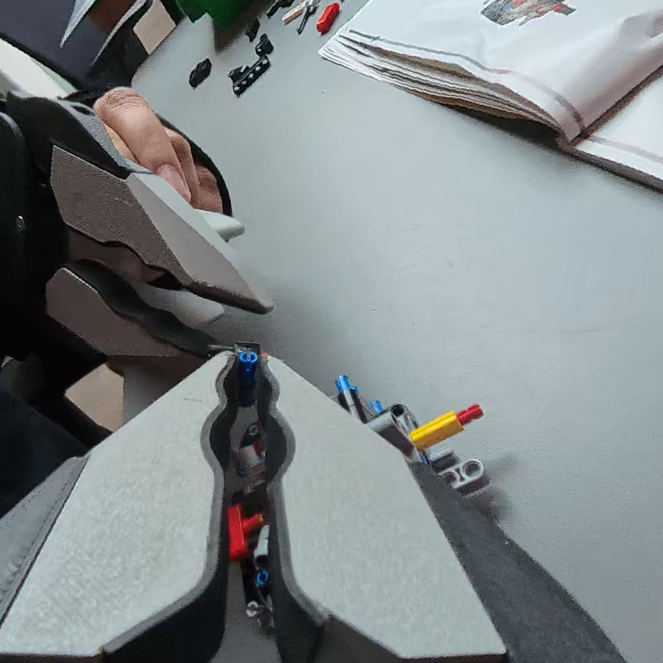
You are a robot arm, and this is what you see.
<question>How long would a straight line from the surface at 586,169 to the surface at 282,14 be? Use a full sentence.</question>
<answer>Measured in 3D, the distance from the surface at 586,169 to the surface at 282,14 is 0.40 metres.</answer>
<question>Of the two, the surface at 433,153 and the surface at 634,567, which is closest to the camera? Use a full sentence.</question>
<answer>Of the surface at 634,567 and the surface at 433,153, the one nearer the lens is the surface at 634,567.</answer>
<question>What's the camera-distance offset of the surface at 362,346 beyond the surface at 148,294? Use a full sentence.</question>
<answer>The depth gap between the surface at 148,294 and the farther surface at 362,346 is 0.04 metres.</answer>
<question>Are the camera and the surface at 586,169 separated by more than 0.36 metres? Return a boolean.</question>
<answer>False</answer>
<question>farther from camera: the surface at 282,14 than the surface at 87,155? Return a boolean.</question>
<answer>True</answer>
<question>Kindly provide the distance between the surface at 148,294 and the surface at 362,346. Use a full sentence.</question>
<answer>The Euclidean distance from the surface at 148,294 to the surface at 362,346 measures 0.10 metres.</answer>
